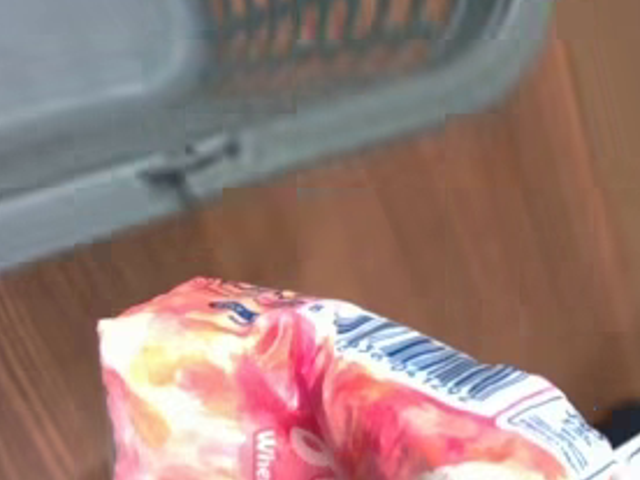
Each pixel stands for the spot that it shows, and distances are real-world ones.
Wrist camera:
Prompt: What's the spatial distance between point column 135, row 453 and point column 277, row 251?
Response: 44.7cm

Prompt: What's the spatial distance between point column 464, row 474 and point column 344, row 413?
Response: 1.8cm

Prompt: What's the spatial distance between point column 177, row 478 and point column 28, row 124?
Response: 40.1cm

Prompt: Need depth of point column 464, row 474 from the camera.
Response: 7.3cm

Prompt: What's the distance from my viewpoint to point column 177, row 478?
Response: 9.7cm

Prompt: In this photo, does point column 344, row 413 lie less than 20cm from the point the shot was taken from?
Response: yes

